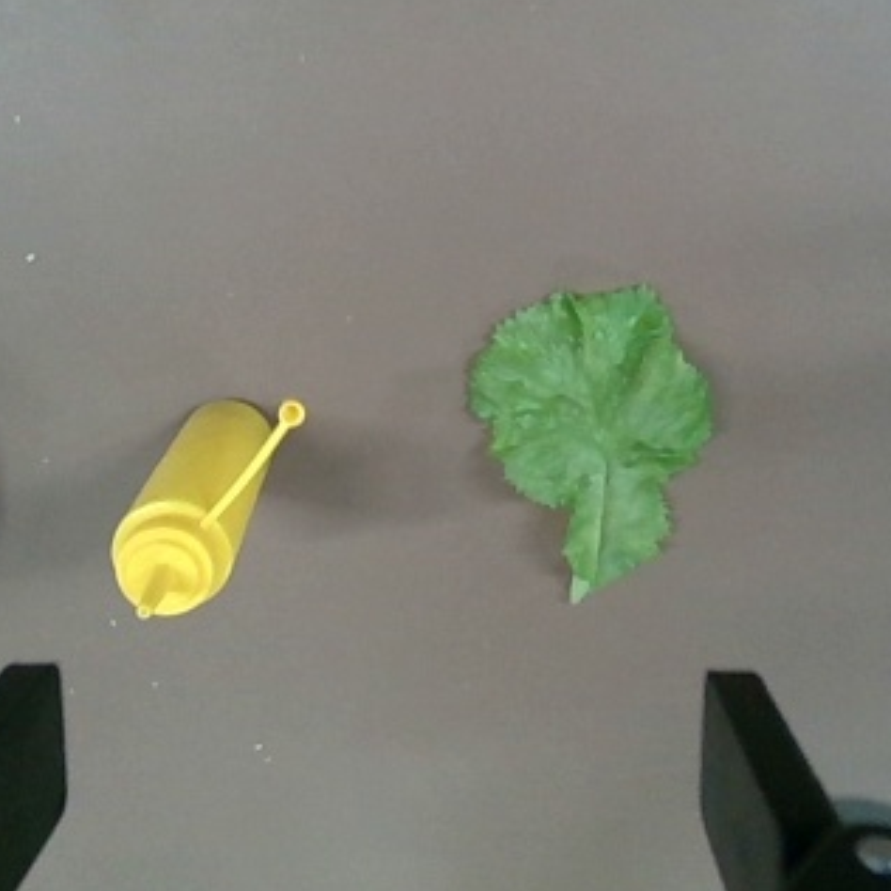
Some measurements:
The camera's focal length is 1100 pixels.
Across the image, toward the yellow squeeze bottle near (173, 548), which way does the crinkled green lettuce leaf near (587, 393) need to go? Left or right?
Left

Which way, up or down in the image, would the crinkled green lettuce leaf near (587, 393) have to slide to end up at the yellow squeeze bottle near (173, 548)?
Down

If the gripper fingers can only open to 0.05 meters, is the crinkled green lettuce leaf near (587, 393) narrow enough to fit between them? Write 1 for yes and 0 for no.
0

